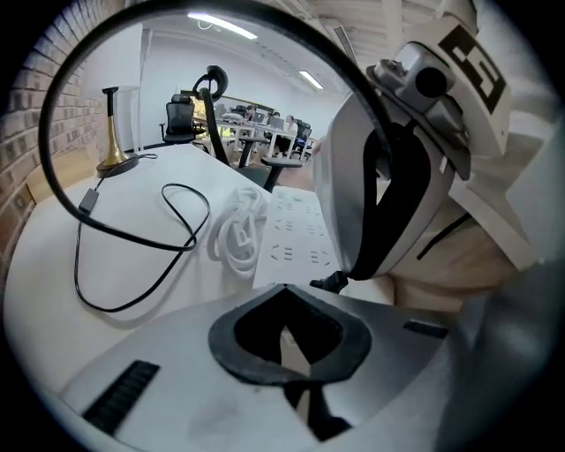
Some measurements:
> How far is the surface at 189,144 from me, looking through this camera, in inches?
17.6
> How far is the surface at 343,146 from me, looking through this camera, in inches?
2.7
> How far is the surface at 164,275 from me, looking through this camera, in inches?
4.1
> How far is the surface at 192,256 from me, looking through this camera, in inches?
5.2
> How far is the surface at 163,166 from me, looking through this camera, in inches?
10.3
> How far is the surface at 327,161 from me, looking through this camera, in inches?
2.9
